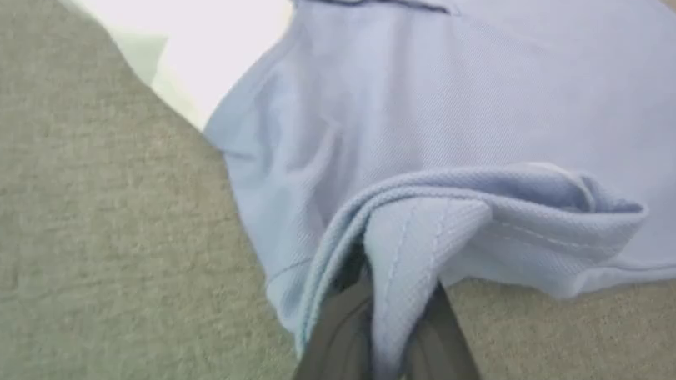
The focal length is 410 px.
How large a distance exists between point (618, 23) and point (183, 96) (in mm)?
307

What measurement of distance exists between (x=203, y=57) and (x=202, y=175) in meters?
0.044

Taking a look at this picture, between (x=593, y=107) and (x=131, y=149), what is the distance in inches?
9.14

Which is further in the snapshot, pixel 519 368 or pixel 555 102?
pixel 555 102

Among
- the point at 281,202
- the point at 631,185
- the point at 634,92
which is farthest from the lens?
the point at 634,92

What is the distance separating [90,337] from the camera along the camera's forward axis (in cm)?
13.3

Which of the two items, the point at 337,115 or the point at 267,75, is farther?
the point at 337,115

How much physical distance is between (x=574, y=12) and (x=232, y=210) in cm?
28.0

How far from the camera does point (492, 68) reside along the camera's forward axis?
0.718 feet

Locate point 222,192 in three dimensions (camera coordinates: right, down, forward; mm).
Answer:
(-43, 1, 162)

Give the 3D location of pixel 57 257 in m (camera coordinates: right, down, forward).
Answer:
(-0.088, 0.021, 0.141)

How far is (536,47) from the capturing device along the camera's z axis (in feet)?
0.785

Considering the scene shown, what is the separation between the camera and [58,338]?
13.2 cm

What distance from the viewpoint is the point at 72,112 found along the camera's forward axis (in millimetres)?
168

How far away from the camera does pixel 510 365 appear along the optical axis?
152 mm

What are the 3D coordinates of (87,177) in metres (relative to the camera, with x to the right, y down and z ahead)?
(-0.087, -0.004, 0.155)

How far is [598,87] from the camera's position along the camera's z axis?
0.228 metres

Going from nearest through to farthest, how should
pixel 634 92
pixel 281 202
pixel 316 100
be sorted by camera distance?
pixel 281 202 < pixel 316 100 < pixel 634 92

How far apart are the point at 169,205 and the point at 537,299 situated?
5.82 inches

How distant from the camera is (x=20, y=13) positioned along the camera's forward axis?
19.6cm

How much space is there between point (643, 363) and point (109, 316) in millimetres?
206

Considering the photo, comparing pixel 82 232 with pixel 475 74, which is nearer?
pixel 82 232

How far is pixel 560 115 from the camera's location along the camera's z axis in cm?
21.0
